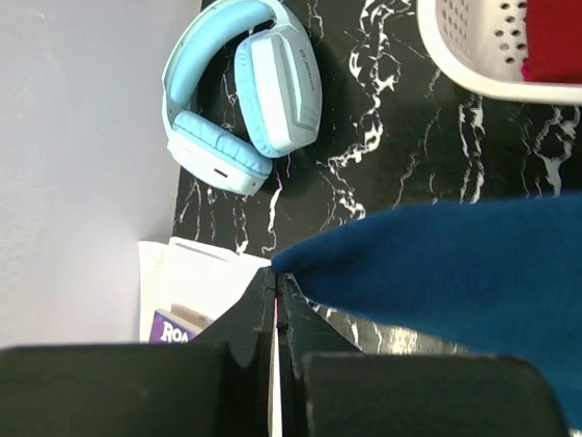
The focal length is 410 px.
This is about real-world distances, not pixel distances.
[INFO] distance the spot at pixel (244, 280) to the spot at pixel (68, 97): 27 cm.
[INFO] distance between the spot at pixel (377, 105) and the spot at pixel (316, 226): 13 cm.
[INFO] the spot at pixel (321, 105) distance from viewpoint: 39 cm.
[INFO] the spot at pixel (233, 223) depth (from camera): 47 cm.
